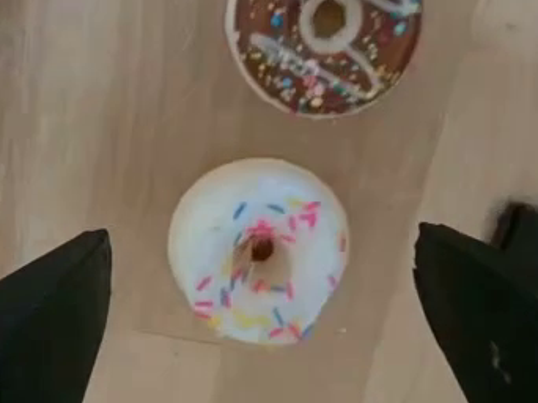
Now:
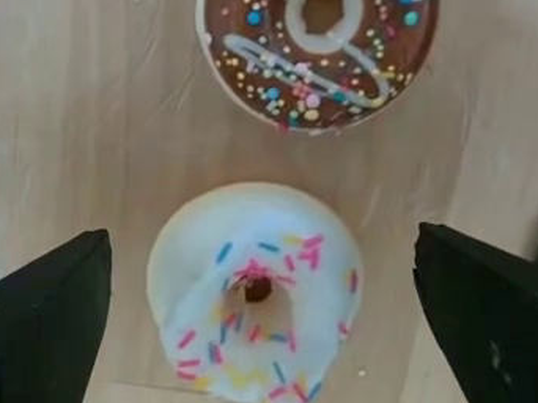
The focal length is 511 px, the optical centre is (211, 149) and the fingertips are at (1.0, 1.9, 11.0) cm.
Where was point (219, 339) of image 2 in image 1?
[229, 286]
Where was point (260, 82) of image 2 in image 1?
[277, 73]
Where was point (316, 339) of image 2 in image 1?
[310, 288]
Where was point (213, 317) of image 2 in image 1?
[225, 268]
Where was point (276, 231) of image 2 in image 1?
[282, 196]
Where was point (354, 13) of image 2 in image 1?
[354, 22]
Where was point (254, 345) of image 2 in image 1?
[257, 294]
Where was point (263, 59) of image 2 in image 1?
[280, 54]
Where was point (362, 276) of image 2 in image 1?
[349, 241]
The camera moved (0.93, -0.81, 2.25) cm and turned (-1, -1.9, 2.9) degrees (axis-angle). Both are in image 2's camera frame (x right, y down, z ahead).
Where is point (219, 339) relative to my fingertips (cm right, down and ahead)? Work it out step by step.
Same point in image 1: (229, 286)
Lens distortion: small
Corrected for the turn = (229, 286) rotated by (1, 1.9, -2.9) degrees = (253, 275)
Parallax in y = 275 - 339 = -64 px
Pixels from centre = 275 - 149 = 126 px
Depth = (focal length * move down - pixels from centre * move ahead) / parallax = (511 * (-0.81) - 126 * 2.25) / (-64) = (-413.91 - 283.5) / (-64) = -697.41 / (-64) = 10.9 cm
Right of the camera = (x - centre x) * depth / focal length = (219 - 211) * 10.9 / 511 = 0.2 cm
Down from the camera = (y - centre y) * depth / focal length = (339 - 149) * 10.9 / 511 = 4.1 cm
Offset = (right, down, depth) - fingertips = (0.2, 4.1, 10.9) - (1.0, 1.9, 11.0) = (-0.8, 2.2, -0.1) cm
Between the fingers? no
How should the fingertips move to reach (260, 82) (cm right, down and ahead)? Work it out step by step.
Same point in image 1: (277, 73)
Lens distortion: small
Corrected for the turn = (277, 73) rotated by (1, 1.9, -2.9) degrees = (290, 60)
Parallax in x = 290 - 260 = 30 px
Pixels from centre = 290 - 211 = 79 px
Depth = (focal length * move right - pixels from centre * move ahead) / parallax = (511 * 0.93 - 79 * 2.25) / 30 = (475.23 - 177.75) / 30 = 297.48 / 30 = 9.9 cm
Right of the camera = (x - centre x) * depth / focal length = (260 - 211) * 9.9 / 511 = 0.9 cm
Down from the camera = (y - centre y) * depth / focal length = (82 - 149) * 9.9 / 511 = -1.3 cm
Offset = (right, down, depth) - fingertips = (0.9, -1.3, 9.9) - (1.0, 1.9, 11.0) = (-0.1, -3.2, -1.1) cm
Between the fingers? no
